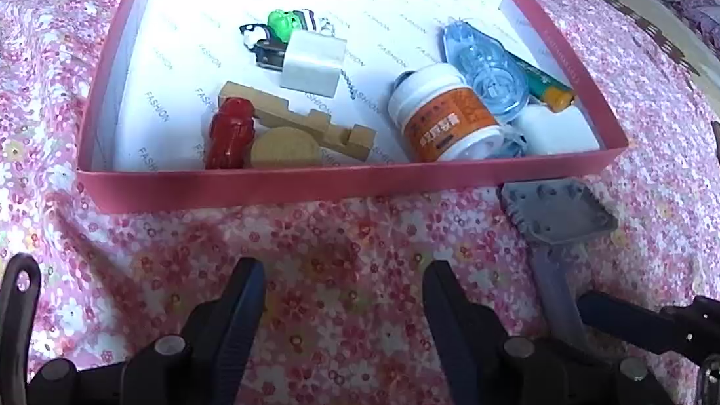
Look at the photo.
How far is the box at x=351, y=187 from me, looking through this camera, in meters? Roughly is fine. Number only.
0.17

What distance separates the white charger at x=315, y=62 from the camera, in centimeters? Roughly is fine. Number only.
19

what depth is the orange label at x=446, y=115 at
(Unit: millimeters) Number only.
166

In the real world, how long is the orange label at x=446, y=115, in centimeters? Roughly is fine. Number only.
4

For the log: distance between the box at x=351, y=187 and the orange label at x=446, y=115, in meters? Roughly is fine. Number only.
0.05

